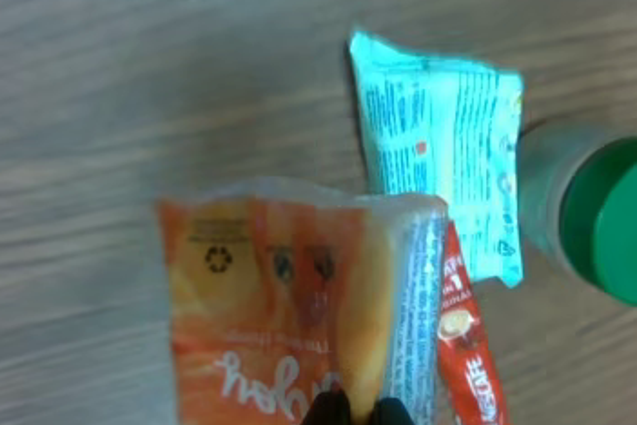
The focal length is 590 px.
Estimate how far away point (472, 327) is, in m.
0.30
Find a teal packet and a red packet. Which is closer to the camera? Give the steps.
Teal packet: at (438, 102), depth ≈ 25.0 cm
Red packet: at (463, 342), depth ≈ 30.4 cm
Depths: 25.0 < 30.4
Closer: teal packet
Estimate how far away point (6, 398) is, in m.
0.27
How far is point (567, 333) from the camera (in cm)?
33.8
